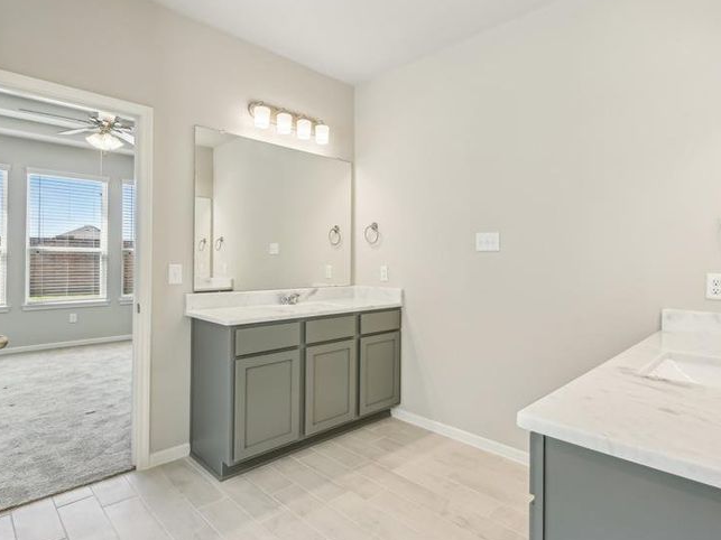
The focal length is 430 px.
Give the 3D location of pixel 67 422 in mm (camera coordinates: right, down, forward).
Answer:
(-2151, 1124, 3342)

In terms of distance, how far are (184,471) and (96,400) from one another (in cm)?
181

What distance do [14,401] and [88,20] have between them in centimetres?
325

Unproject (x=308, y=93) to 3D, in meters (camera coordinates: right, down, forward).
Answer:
(-0.40, -1.39, 3.34)

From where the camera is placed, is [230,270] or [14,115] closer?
[230,270]

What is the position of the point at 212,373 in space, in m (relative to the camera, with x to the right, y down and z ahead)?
(-0.86, 0.60, 2.58)

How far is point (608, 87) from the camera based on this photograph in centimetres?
219

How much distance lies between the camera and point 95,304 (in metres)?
6.38

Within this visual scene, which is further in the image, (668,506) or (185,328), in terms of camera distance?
(185,328)

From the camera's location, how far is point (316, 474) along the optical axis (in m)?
2.50

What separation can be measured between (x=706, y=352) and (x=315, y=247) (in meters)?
2.59

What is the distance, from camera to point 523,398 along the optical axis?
8.54 ft

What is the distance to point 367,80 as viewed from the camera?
11.5 ft

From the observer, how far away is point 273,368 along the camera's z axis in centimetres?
261

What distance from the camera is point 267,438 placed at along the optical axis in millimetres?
2579

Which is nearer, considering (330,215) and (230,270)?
(230,270)

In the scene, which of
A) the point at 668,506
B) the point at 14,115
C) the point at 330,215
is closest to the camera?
the point at 668,506

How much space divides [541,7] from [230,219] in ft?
7.73

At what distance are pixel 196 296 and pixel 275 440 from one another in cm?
101

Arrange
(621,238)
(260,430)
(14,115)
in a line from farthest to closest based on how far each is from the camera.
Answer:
(14,115) > (260,430) > (621,238)

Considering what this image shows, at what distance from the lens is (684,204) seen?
1.95 m

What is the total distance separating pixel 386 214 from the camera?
11.1 ft

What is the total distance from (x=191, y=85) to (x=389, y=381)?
2.45 metres
